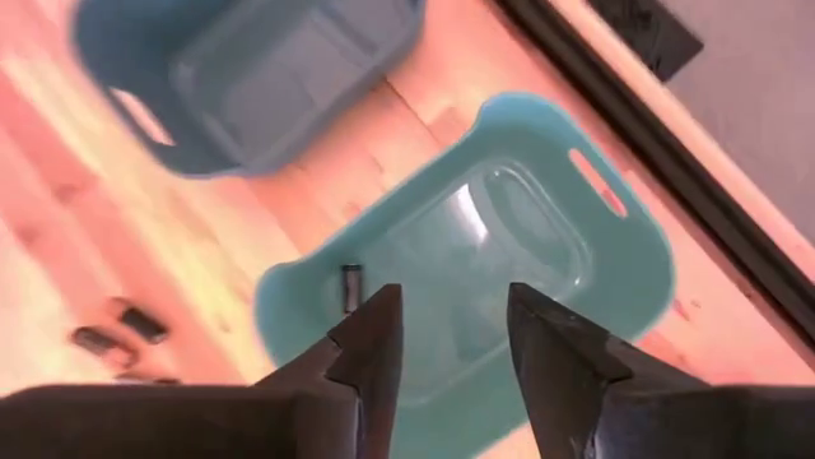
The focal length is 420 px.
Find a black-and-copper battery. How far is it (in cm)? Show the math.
Location: (89, 337)
Endpoints: (75, 330), (133, 364)
Span in pixels = sqrt((133 - 75)^2 + (364 - 330)^2) = 67 px
True span ≈ 5.2 cm
Depth = focal length * true span / span in pixels = 420 * 5.2 / 67 = 32.6 cm
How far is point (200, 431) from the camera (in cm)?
3.8
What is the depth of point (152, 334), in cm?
30.4
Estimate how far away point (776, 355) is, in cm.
26.5
